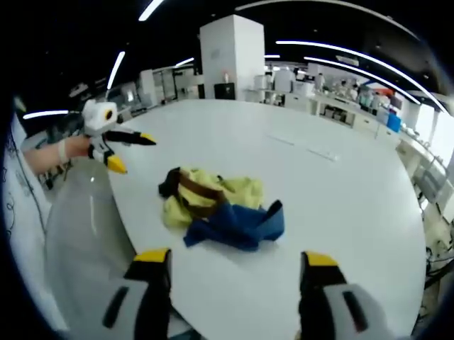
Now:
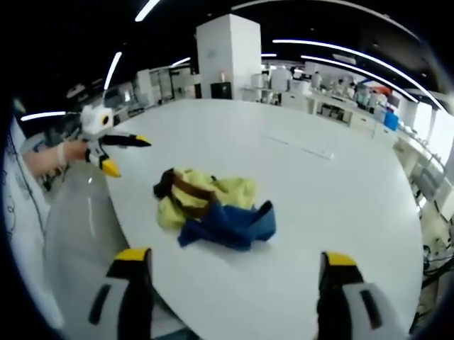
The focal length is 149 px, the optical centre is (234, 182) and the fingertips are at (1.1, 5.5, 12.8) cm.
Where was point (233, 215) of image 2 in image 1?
[242, 215]
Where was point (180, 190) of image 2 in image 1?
[187, 189]
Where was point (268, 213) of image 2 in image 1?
[277, 213]
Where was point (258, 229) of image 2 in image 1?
[267, 229]
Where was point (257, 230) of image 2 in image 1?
[265, 230]
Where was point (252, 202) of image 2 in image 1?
[260, 202]
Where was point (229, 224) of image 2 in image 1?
[238, 224]
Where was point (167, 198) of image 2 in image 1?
[173, 197]
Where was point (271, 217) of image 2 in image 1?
[280, 217]
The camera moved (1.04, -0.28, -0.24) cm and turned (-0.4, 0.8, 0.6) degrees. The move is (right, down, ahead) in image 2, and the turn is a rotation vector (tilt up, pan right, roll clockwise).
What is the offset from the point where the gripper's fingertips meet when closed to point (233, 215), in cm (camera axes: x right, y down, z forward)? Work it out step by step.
Match in image 1: (242, 215)
Lens distortion: small
Corrected for the turn = (242, 215) rotated by (0.4, -0.8, -0.6) degrees = (240, 214)
Parallax in x = 240 - 233 = 7 px, too small to triangulate
Depth by eye ~ 24.1 cm
Right of the camera ~ 0.0 cm
Down from the camera ~ 5.4 cm
From the fingertips = (right, down, depth) - fingertips = (0.0, 5.4, 24.1) - (1.1, 5.5, 12.8) = (-1.1, -0.1, 11.3) cm
Between the fingers? no
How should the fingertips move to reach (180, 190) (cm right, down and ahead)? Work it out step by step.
Match in image 1: (187, 189)
Lens distortion: small
Corrected for the turn = (187, 189) rotated by (0.4, -0.8, -0.6) degrees = (185, 188)
Parallax in x = 185 - 180 = 5 px, too small to triangulate
Depth by eye ~ 25.9 cm
Right of the camera ~ -9.7 cm
Down from the camera ~ 1.4 cm
From the fingertips = (right, down, depth) - fingertips = (-9.7, 1.4, 25.9) - (1.1, 5.5, 12.8) = (-10.8, -4.1, 13.1) cm
Between the fingers? no
